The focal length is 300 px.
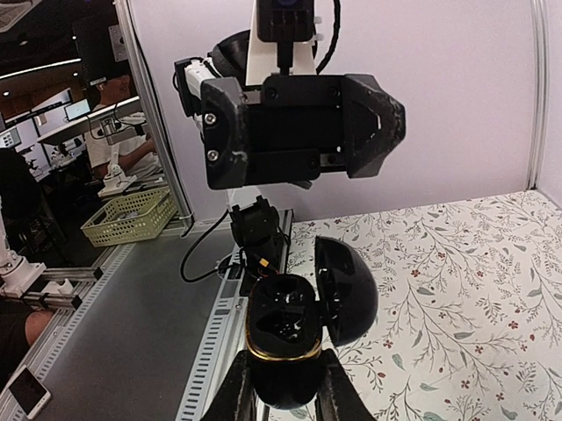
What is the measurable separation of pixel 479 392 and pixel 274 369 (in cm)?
38.4

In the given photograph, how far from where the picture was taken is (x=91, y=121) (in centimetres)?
76.2

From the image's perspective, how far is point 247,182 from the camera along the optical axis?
0.18 metres

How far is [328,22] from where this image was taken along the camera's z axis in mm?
570

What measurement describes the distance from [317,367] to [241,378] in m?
0.02

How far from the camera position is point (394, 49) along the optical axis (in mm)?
583

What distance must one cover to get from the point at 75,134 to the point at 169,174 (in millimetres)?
373

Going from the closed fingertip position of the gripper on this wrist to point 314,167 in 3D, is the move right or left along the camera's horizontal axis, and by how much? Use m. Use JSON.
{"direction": "right", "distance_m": 0.019}

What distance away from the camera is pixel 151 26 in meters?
0.59

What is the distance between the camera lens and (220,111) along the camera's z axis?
153mm

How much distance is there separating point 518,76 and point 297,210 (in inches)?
28.10

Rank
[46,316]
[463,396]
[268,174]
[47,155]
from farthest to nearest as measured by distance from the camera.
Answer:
[47,155] → [46,316] → [463,396] → [268,174]

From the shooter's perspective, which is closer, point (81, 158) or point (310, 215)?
point (310, 215)

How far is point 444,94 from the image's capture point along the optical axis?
24.24 inches

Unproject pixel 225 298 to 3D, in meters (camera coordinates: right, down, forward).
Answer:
(-0.110, 0.173, 0.553)

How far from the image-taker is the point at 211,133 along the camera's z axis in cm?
16.2

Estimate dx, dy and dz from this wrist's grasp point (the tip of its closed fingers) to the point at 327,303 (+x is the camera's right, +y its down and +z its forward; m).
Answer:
(0.013, -0.021, 0.000)

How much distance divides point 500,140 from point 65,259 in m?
3.19

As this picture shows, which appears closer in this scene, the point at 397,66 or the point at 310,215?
the point at 397,66

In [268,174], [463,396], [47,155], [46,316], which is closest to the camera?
[268,174]

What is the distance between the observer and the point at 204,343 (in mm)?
461

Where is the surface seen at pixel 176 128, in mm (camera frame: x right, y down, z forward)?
(-273, -206, 720)

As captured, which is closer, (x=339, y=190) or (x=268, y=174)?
(x=268, y=174)

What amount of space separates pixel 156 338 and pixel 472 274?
23.28 inches

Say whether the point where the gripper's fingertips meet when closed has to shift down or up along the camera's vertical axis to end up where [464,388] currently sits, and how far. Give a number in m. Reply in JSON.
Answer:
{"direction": "down", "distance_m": 0.184}

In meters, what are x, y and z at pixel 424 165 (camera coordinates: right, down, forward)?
(0.367, -0.112, 0.711)

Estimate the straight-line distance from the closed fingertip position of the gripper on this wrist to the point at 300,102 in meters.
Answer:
0.14
